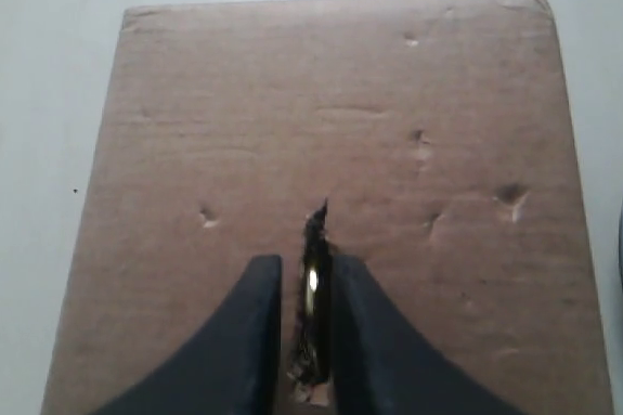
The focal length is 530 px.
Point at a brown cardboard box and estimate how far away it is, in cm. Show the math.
Pixel: (417, 111)
Opposite edges: (83, 210), (582, 214)
Apparent size = √((582 − 83)² + (214 − 210)²) = 499 px
True size ≈ 13.0 cm
Depth = focal length × true size / apparent size = 530 × 13.0 / 499 = 13.8 cm
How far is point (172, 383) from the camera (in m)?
0.069
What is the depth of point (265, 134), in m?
0.150
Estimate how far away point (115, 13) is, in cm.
31.1
